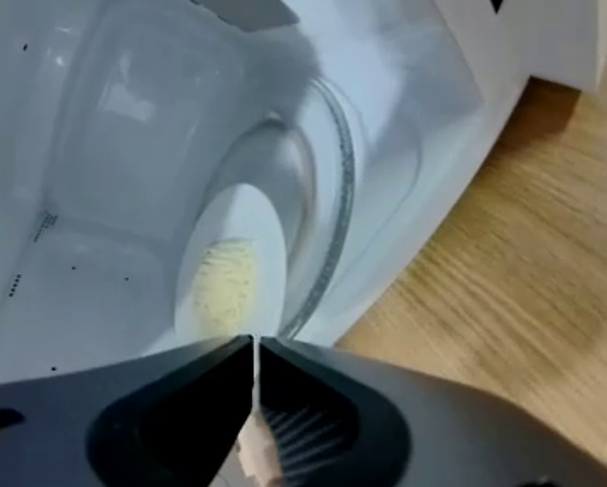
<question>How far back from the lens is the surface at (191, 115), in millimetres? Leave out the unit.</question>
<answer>263</answer>
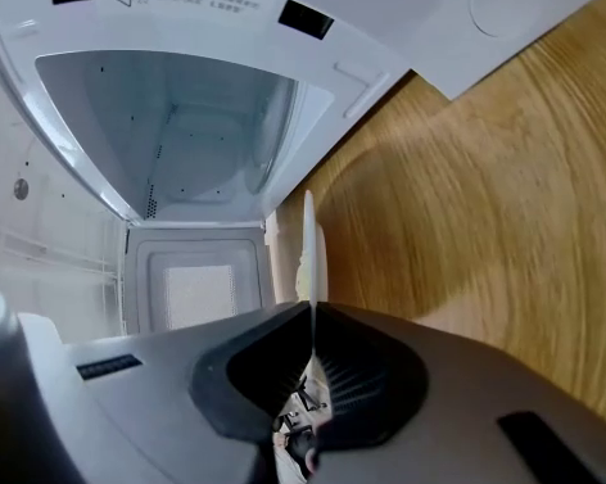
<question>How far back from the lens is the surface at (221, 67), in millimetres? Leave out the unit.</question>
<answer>256</answer>
